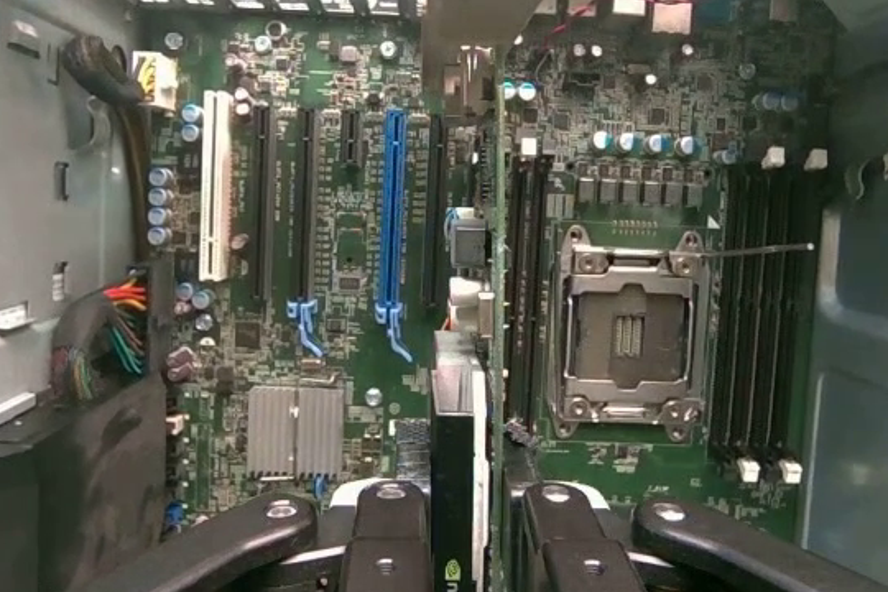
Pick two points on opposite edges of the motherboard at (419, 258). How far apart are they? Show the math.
Physical span ≈ 30.7 cm
Opposite edges: (172, 255), (813, 263)
Span in the image = √((813 - 172)² + (263 - 255)²) = 641 px
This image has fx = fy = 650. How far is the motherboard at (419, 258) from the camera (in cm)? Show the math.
Depth = focal length × physical span / span in the image = 650 × 30.7 / 641 = 31.1 cm
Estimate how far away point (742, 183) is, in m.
0.307
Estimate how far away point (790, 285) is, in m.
0.309
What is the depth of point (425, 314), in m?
0.308
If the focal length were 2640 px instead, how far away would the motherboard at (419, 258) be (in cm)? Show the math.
Depth = focal length × physical span / span in the image = 2640 × 30.7 / 641 = 126.4 cm
